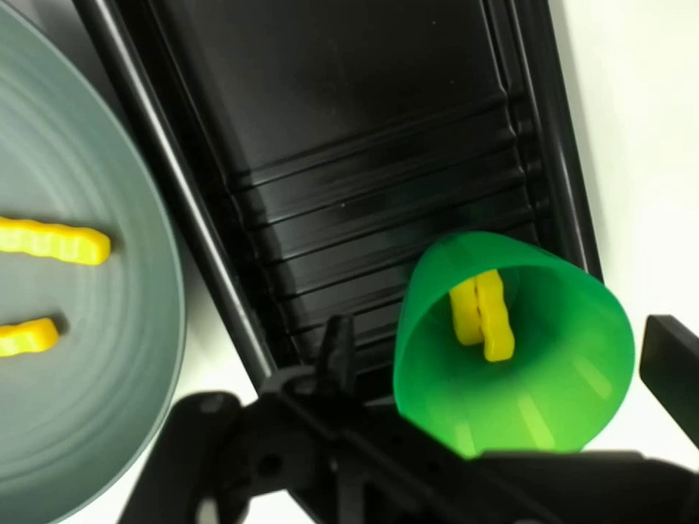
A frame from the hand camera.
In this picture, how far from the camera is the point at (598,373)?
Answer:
about 6.9 inches
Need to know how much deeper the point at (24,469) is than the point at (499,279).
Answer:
about 1.7 inches
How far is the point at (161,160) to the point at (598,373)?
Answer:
about 6.9 inches
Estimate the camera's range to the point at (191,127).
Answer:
about 8.7 inches
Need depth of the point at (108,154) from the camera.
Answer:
about 8.6 inches
